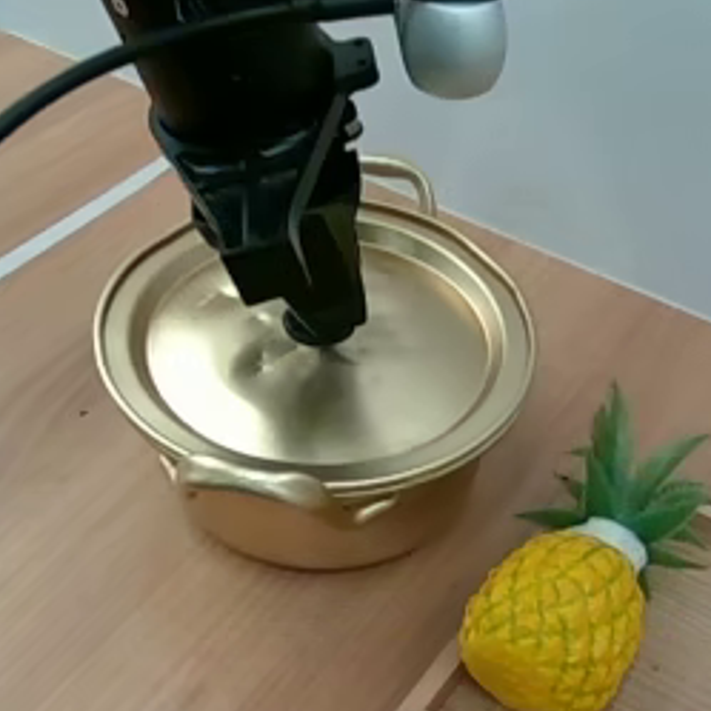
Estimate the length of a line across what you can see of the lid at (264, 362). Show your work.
Actual span ~ 16.4 cm
Opposite edges: (111, 387), (528, 322)
Span in pixels = sqrt((528 - 111)**2 + (387 - 322)**2) = 422 px
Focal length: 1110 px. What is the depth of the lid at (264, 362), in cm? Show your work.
Depth = focal length * actual span / span in pixels = 1110 * 16.4 / 422 = 43.1 cm
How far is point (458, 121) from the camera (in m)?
0.590
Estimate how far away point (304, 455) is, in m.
0.396
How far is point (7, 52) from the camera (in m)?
0.700
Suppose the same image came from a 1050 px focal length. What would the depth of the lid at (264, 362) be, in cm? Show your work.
Depth = focal length * actual span / span in pixels = 1050 * 16.4 / 422 = 40.8 cm
